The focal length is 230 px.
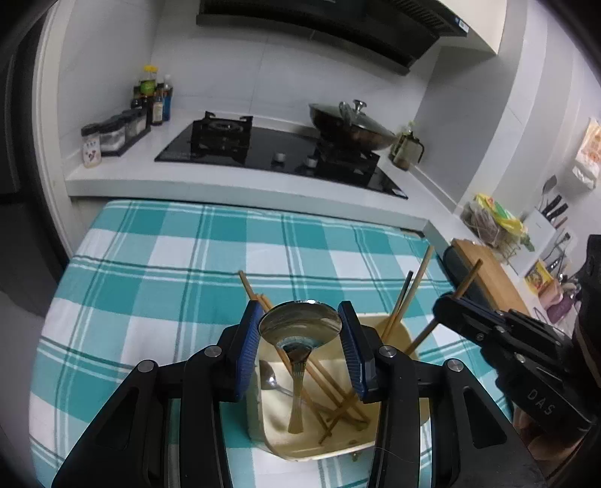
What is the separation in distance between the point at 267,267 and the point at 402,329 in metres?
0.251

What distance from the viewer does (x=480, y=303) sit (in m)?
0.419

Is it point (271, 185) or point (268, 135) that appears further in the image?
point (268, 135)

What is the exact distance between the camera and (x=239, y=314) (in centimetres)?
32.2

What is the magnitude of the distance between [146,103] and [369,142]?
811mm

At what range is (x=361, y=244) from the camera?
1.731ft

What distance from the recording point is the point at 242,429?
204 mm

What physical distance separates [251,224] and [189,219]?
0.132m

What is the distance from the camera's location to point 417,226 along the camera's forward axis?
2.093 feet

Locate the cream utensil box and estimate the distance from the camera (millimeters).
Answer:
(341, 436), 216 millimeters

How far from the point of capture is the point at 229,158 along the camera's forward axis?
21.90 inches

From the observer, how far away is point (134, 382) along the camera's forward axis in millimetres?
52

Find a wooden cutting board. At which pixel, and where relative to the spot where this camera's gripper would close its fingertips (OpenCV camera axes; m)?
(484,270), offset (0.491, 0.024, 0.333)

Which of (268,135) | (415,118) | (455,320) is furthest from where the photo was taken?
(415,118)

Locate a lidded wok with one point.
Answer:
(349, 124)

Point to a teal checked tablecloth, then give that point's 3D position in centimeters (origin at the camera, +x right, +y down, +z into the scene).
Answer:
(169,262), at (-21.9, 2.4, 35.0)

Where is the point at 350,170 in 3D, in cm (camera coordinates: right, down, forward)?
(16.8, -25.2, 70.8)

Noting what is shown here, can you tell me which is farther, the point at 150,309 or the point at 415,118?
the point at 415,118

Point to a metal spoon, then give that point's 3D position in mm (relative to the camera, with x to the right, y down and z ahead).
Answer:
(299, 330), at (1, 39, 105)

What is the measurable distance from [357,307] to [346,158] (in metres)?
0.537

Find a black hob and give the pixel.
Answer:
(278, 149)

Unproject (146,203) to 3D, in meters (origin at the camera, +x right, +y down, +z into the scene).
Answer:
(-0.335, -0.099, 0.425)

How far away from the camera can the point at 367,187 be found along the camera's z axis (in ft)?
2.122
